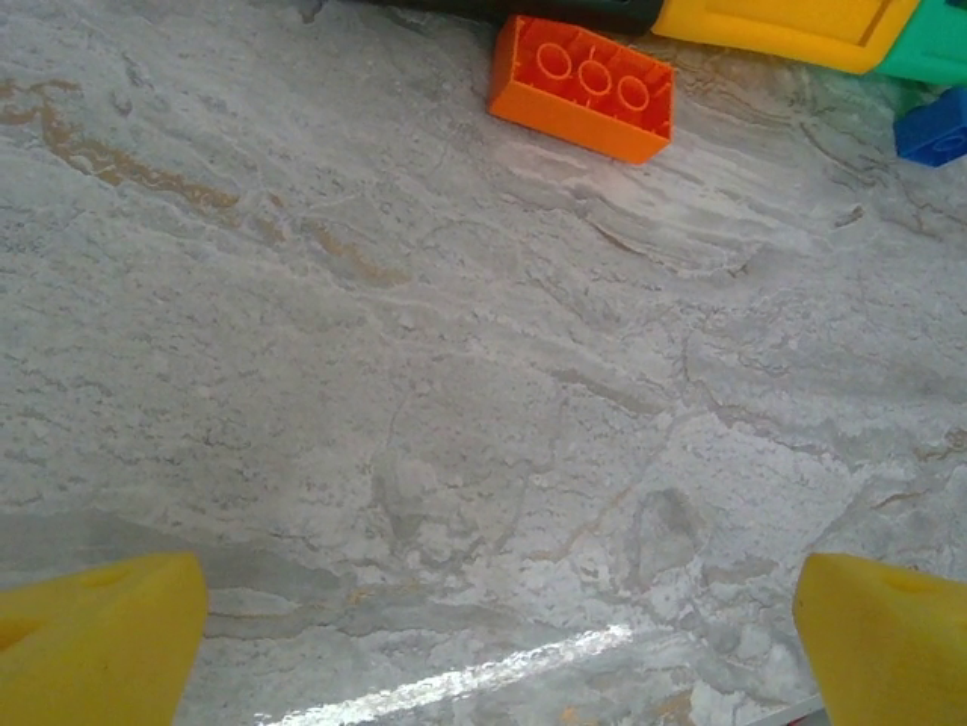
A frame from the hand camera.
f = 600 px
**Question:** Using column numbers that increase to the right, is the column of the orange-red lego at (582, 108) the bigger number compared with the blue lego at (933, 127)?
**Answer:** No

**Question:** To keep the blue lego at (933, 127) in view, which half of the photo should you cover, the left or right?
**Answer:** Left

